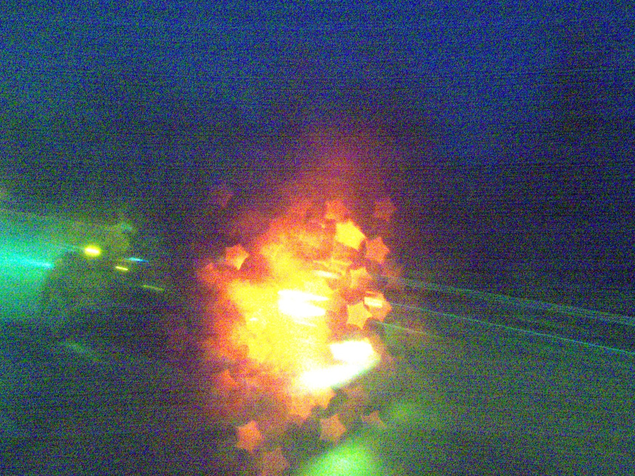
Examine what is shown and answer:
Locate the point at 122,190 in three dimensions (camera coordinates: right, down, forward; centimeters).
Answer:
(-2496, -584, 5000)

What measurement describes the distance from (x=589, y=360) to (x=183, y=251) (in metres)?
8.51

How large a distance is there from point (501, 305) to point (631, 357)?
636cm

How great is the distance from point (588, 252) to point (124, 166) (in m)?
50.2

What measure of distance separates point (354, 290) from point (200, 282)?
55.7 inches

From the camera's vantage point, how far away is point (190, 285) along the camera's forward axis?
3.53m

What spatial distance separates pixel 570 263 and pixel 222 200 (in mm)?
38061

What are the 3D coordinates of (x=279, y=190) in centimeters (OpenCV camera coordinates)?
(-442, -531, 4556)

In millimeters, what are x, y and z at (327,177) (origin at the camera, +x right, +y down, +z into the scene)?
(1088, -6629, 45255)

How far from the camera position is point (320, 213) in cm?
4526

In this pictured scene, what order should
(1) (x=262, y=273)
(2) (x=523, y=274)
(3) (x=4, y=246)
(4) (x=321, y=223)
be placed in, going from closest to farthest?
(1) (x=262, y=273) → (3) (x=4, y=246) → (2) (x=523, y=274) → (4) (x=321, y=223)

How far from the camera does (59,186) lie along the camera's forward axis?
57.0 metres

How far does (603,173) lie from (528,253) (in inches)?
1220

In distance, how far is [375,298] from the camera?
8.09ft

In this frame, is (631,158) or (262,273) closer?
(631,158)

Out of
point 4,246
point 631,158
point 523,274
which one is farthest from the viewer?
point 523,274

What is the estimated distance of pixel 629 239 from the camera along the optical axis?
1175 inches

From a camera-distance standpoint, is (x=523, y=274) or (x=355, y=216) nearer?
(x=523, y=274)

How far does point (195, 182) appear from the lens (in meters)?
43.1

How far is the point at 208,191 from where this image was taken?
44056 mm

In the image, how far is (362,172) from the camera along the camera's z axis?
135 ft

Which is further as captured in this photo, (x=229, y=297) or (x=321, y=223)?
(x=321, y=223)

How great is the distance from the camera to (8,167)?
62067mm
